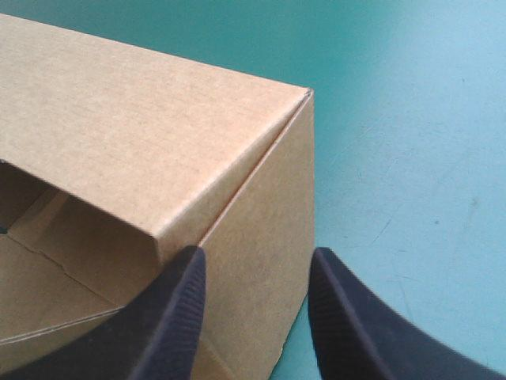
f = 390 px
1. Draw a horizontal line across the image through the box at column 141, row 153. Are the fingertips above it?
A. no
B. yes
A. no
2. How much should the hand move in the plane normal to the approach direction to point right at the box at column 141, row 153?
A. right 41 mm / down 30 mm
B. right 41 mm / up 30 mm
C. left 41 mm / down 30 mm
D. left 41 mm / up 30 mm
D. left 41 mm / up 30 mm
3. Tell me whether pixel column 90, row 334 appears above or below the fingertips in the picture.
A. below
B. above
A. below
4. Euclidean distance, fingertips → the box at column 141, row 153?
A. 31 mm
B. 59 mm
B. 59 mm
